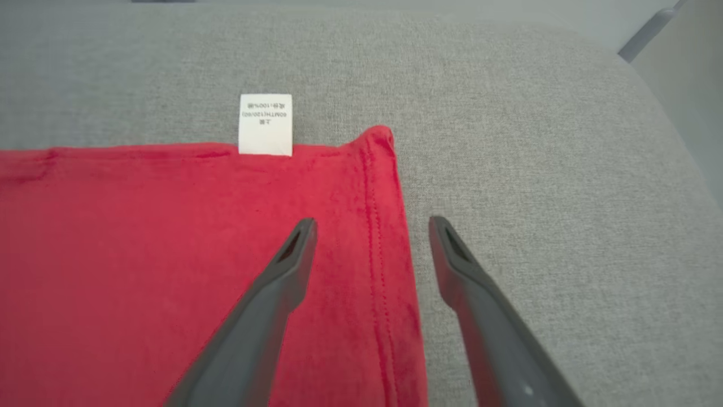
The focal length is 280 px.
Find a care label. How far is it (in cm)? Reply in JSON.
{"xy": [265, 124], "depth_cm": 14.1}
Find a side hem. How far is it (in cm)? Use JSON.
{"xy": [383, 255], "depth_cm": 12.9}
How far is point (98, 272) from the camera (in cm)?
11.6
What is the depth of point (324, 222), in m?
0.14
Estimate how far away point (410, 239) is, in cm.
14.0
